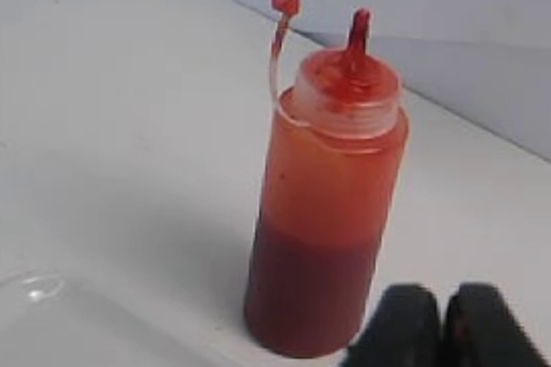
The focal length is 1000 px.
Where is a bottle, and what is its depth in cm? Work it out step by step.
Position in the image: (325, 208)
Edge pixels: (264, 173), (395, 185)
Span in the image = sqrt((395 - 264)**2 + (185 - 173)**2) = 132 px
True span ~ 6.7 cm
Depth = focal length * true span / span in the image = 1000 * 6.7 / 132 = 50.8 cm
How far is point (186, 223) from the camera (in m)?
0.638
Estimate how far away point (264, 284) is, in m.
0.546
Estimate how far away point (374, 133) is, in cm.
49.3
